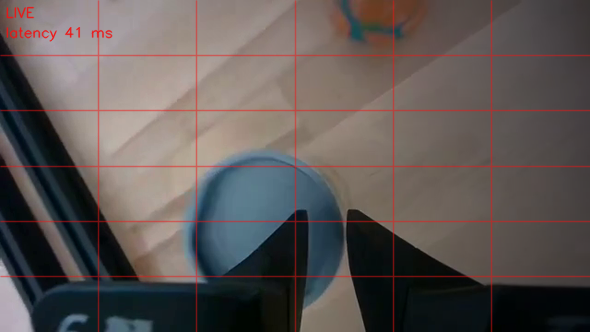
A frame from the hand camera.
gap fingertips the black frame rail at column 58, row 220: 0.20 metres
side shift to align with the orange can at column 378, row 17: Right 0.04 metres
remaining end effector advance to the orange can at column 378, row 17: 0.11 metres
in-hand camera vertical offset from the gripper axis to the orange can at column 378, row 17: Up 0.08 metres
